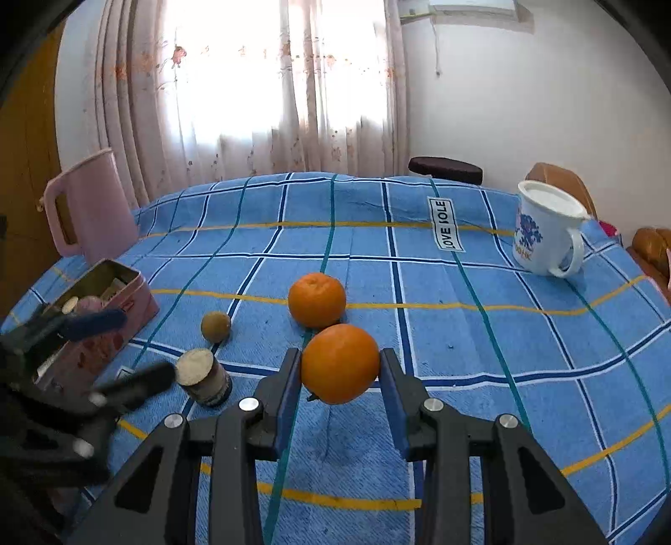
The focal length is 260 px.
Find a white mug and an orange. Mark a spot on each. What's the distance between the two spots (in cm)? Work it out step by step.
White mug: pixel (550, 216), depth ≈ 20.3 cm
Orange: pixel (341, 358), depth ≈ 10.7 cm
Gap across the image ≈ 25.7 cm
Depth gap = 20.3 − 10.7 = 9.6 cm
Distance = √(gap across the image² + depth gap²) = √(25.7² + 9.6²) = 27.4 cm
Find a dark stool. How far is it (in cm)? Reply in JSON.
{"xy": [439, 167], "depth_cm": 166.7}
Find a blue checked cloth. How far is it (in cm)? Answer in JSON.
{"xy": [483, 324], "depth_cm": 19.3}
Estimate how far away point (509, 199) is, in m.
0.320
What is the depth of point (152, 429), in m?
0.127
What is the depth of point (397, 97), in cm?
176.5
